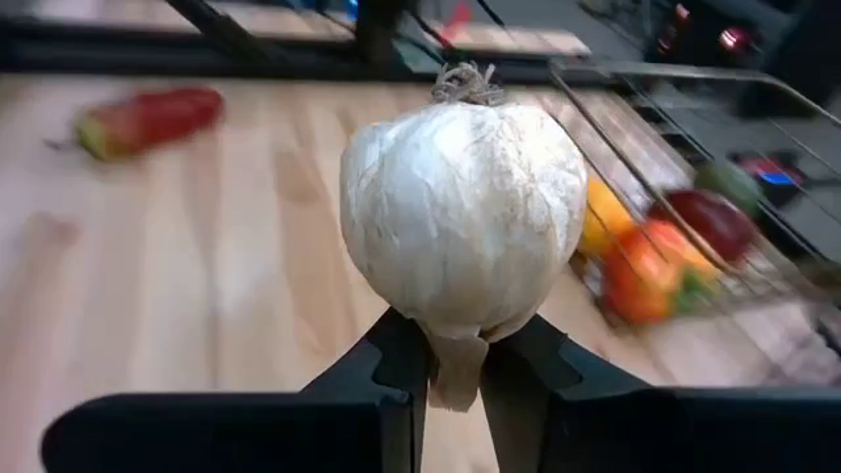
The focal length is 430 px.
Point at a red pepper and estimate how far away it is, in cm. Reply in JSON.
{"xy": [124, 126], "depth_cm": 33.5}
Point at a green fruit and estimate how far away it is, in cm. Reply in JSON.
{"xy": [723, 178], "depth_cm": 43.4}
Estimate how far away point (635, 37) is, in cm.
330.5
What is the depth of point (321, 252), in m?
0.326
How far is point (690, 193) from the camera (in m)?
0.366
